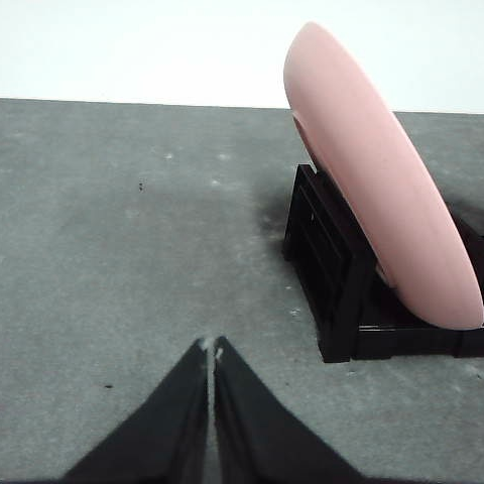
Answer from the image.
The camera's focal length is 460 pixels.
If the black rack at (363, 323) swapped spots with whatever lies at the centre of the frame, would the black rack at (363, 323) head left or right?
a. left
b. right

a

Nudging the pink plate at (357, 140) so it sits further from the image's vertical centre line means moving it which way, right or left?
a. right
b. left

a

